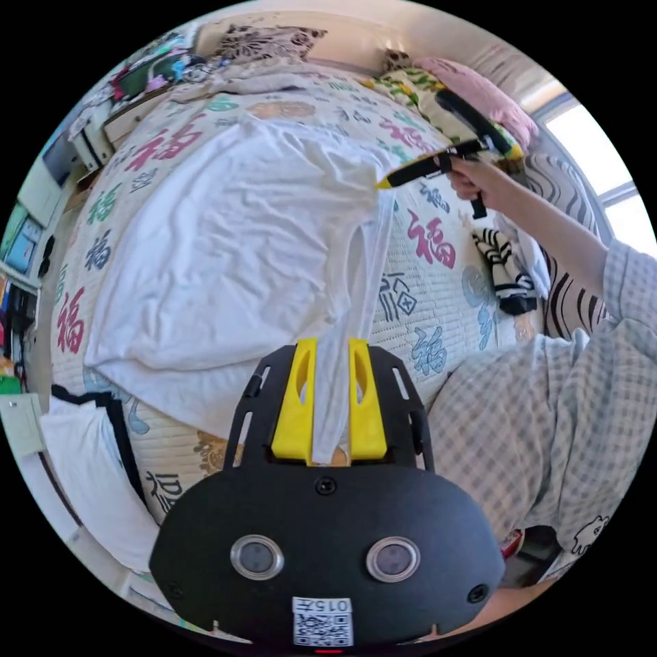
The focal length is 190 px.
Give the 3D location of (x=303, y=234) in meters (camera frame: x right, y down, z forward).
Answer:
(-0.034, -0.125, 0.220)

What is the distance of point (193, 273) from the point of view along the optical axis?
0.187 metres

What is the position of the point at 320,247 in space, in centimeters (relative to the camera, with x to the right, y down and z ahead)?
(-1.2, -10.8, 22.4)

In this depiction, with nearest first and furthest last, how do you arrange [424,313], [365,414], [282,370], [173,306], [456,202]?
[365,414]
[282,370]
[173,306]
[424,313]
[456,202]

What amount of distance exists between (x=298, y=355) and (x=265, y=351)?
10.3 centimetres

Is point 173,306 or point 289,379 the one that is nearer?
point 289,379

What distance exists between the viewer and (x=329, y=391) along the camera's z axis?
212 millimetres

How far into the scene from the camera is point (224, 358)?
0.608 feet

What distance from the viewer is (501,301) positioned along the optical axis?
32.7 centimetres

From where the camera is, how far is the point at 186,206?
0.190 metres

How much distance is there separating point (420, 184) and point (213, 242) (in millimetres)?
404

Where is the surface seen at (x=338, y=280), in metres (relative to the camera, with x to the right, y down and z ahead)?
(0.009, -0.063, 0.220)

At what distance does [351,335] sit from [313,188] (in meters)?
0.223

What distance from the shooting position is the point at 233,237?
198mm

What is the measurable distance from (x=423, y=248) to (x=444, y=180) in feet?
0.951

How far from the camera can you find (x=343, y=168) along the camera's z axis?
26.1 cm

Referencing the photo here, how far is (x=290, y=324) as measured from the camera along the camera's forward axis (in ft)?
0.670

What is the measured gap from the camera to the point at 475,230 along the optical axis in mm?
320

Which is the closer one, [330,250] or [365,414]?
[365,414]

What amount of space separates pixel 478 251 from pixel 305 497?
1.616 ft

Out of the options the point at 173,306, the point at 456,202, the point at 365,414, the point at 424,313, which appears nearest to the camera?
the point at 365,414

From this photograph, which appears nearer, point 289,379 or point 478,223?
point 289,379

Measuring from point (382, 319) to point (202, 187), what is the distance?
13.14 inches
